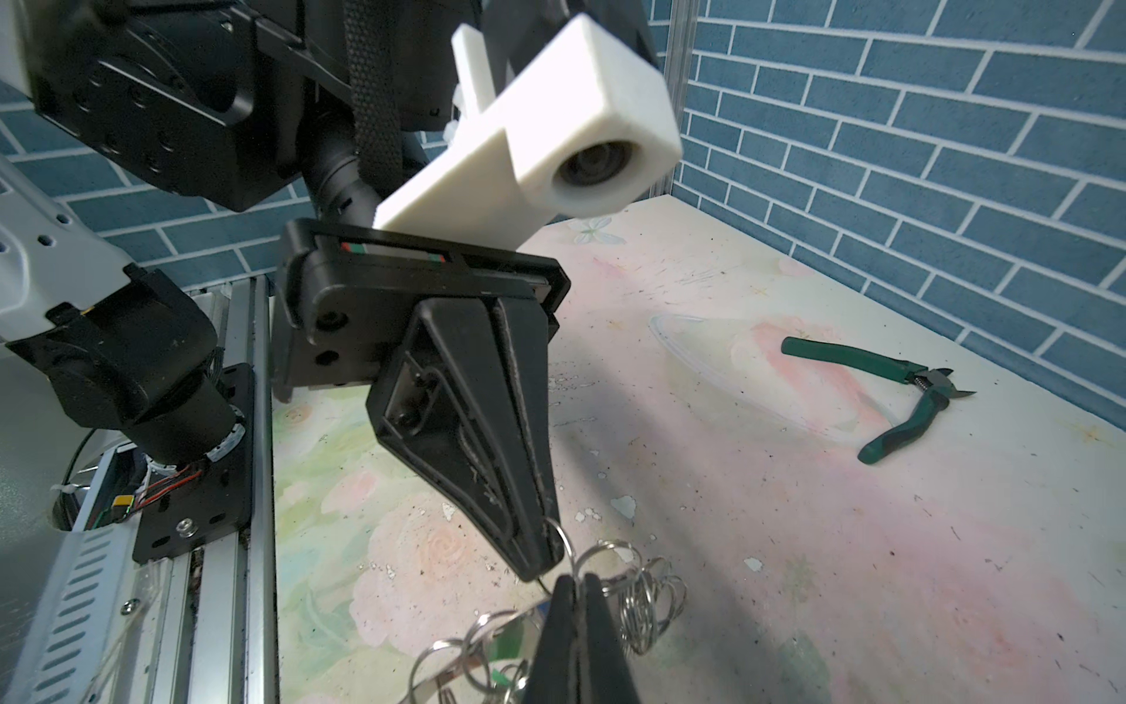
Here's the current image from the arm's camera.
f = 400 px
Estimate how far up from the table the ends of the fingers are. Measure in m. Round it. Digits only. 0.20
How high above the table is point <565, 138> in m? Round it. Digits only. 0.28
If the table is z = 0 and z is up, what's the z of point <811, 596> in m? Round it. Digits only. 0.00
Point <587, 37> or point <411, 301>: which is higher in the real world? point <587, 37>
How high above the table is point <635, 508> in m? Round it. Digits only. 0.00
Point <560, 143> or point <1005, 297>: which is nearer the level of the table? point <1005, 297>
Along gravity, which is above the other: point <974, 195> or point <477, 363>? point <477, 363>
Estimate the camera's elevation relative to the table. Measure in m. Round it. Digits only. 0.30
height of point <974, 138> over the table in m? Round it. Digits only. 0.18
